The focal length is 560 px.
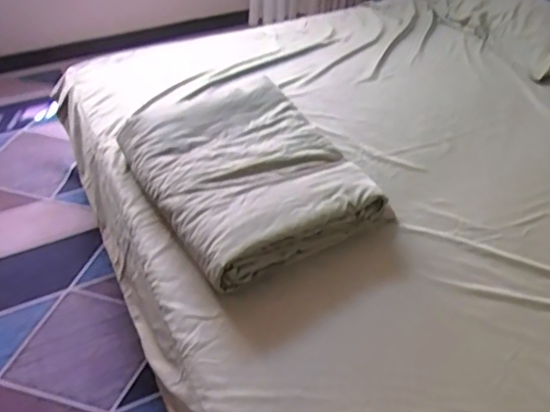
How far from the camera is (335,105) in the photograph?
1941 millimetres

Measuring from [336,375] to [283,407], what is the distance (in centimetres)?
13.1

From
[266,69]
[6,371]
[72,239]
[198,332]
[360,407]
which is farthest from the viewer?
[72,239]

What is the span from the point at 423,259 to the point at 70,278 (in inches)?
51.54

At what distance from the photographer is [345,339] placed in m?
1.268

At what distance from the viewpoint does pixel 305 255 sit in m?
1.450

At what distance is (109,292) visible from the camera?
2028mm

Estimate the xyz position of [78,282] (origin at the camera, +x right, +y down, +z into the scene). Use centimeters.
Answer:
(-72.0, 28.0, 204.4)

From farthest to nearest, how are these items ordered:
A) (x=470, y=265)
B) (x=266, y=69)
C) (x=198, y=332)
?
(x=266, y=69)
(x=470, y=265)
(x=198, y=332)

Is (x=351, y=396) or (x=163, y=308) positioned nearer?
(x=351, y=396)

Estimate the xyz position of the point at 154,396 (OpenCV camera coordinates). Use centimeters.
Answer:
(-37.1, 58.6, 173.9)

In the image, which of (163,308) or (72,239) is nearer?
(163,308)

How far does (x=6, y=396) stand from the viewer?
174.8cm

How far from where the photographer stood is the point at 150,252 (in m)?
1.497

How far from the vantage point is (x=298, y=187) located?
1.482 meters

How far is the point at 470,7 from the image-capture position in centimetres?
244.1

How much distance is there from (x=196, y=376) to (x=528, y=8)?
2.019m

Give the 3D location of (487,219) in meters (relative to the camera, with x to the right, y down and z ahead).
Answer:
(0.597, 0.037, 1.609)

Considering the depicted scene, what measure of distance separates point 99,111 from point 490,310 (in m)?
1.453

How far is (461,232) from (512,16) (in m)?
1.261

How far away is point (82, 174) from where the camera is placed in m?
1.979

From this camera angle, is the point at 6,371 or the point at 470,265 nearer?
the point at 470,265

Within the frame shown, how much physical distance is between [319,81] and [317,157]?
0.576 metres
